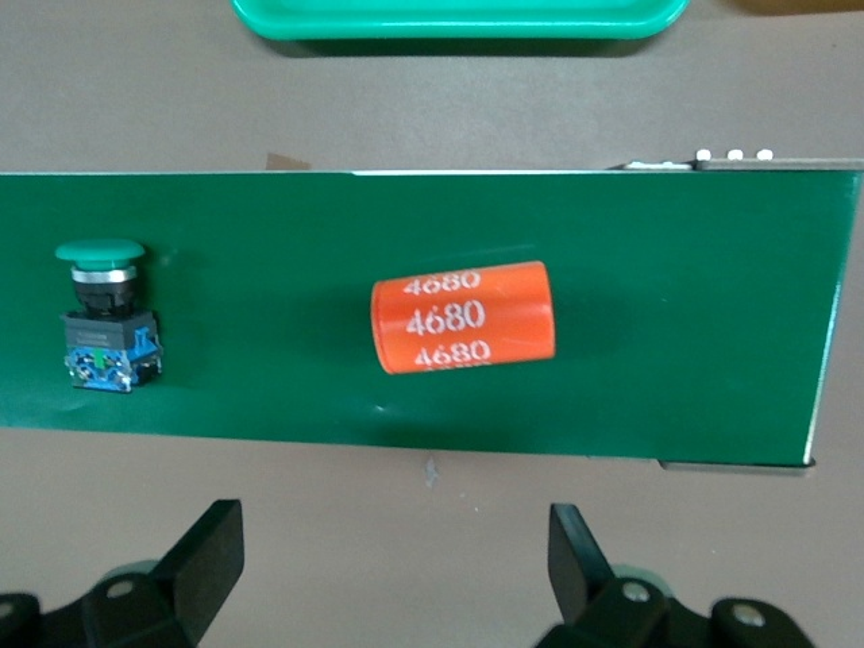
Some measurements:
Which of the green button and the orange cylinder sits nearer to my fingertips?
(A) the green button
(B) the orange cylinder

(B) the orange cylinder

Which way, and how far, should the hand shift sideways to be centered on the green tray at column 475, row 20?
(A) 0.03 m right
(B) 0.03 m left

(A) 0.03 m right

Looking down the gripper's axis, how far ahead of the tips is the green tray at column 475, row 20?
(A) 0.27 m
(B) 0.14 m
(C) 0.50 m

(B) 0.14 m

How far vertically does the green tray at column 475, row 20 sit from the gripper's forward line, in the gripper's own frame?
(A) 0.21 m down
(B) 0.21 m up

(B) 0.21 m up

